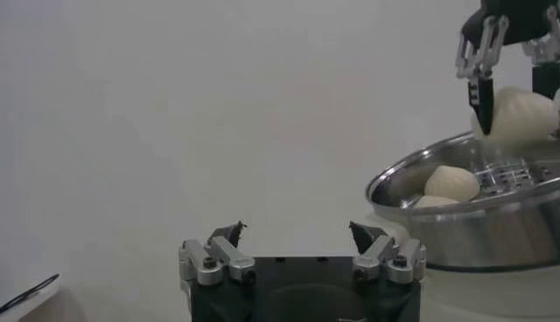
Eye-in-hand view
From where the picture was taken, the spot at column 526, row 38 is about 26.0 centimeters away.
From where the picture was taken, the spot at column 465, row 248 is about 28.1 centimeters away.
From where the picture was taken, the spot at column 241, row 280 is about 15.2 centimeters away.
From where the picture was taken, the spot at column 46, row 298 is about 60.0 centimeters away.
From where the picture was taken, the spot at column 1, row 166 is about 57.2 centimeters away.
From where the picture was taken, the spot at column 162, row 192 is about 62.2 centimeters away.
